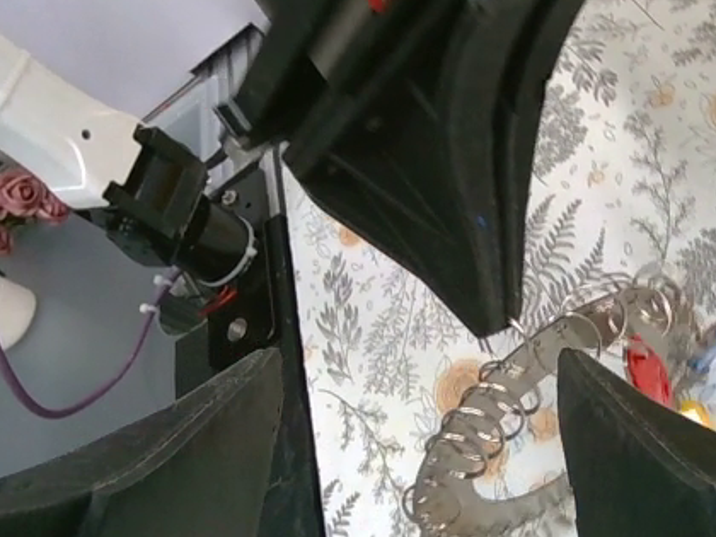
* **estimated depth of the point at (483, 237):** 18.5 centimetres
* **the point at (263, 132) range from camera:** 18.8 centimetres
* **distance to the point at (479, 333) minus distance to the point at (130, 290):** -47.0 centimetres
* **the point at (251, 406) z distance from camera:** 12.4 centimetres
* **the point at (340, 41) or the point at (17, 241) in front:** The point at (340, 41)
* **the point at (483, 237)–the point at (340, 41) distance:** 6.7 centimetres
